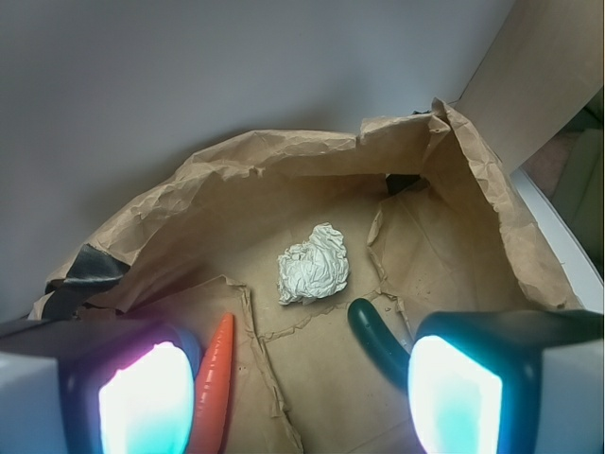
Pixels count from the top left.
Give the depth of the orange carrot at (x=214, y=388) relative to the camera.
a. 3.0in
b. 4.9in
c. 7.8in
c. 7.8in
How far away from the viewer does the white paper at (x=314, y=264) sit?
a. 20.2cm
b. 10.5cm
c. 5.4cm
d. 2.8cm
a. 20.2cm
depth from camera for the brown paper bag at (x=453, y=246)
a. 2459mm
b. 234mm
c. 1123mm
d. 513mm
b. 234mm
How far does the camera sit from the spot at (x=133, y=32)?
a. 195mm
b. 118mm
b. 118mm
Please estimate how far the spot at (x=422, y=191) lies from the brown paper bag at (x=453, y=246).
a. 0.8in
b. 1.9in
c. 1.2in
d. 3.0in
b. 1.9in
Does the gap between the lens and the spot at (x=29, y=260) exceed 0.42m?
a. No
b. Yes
a. No
